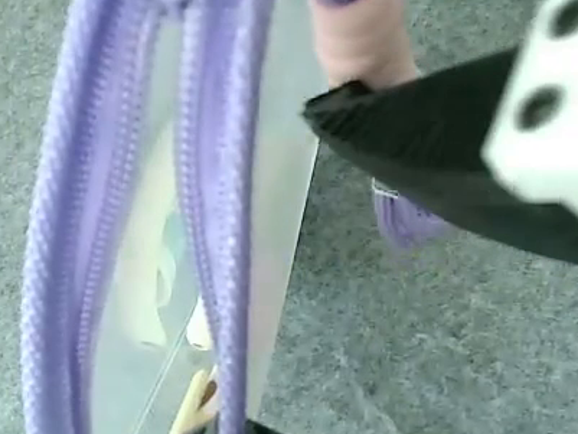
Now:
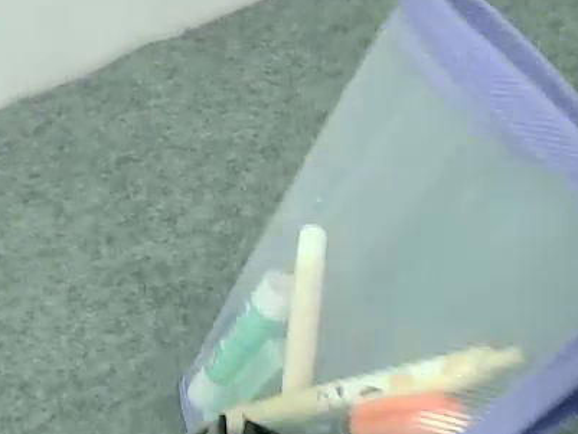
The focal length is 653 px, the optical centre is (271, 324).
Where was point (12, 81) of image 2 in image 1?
out of view
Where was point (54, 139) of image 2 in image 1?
out of view
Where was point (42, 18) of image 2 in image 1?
out of view
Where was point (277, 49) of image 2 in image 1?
out of view
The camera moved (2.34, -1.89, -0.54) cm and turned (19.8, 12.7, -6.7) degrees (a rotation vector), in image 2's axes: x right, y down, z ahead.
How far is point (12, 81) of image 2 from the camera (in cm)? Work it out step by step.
Same point in image 1: out of view, so can't triangulate
Depth ~ 32.7 cm
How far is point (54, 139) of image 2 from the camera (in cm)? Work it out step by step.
Same point in image 1: out of view, so can't triangulate
Depth ~ 31.7 cm
